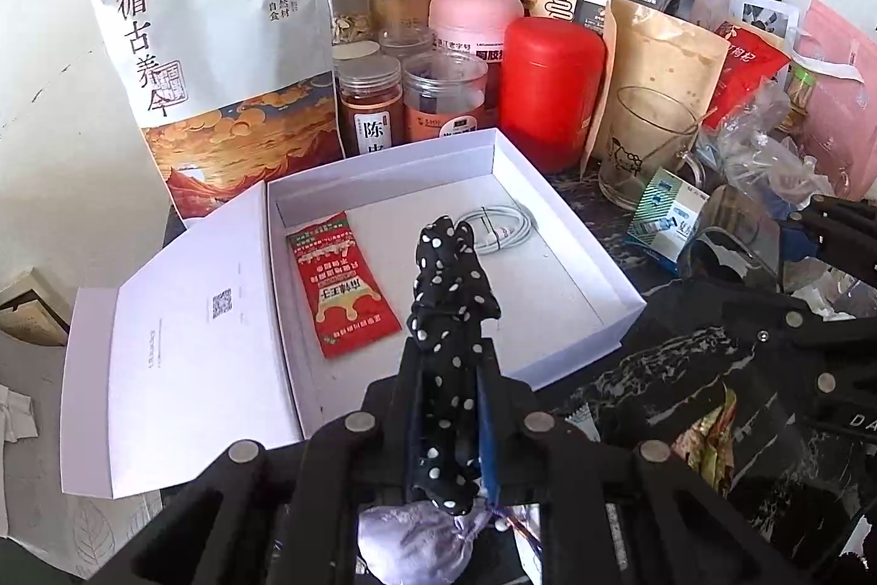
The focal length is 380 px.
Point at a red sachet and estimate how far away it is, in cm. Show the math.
Location: (340, 282)
Edges: (306, 299), (371, 272)
Size in pixels = √((371 - 306)² + (299 - 272)²) = 70 px
Actual size ≈ 5.6 cm
Depth = focal length × actual size / size in pixels = 380 × 5.6 / 70 = 30.4 cm
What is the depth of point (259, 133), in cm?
27.8
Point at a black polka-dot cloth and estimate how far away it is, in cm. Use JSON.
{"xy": [451, 303], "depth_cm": 11.5}
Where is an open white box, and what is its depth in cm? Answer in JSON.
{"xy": [596, 257], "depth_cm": 26.3}
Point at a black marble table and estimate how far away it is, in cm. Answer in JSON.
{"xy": [659, 359], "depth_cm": 26.1}
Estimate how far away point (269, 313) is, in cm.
21.5
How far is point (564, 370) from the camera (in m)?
0.245
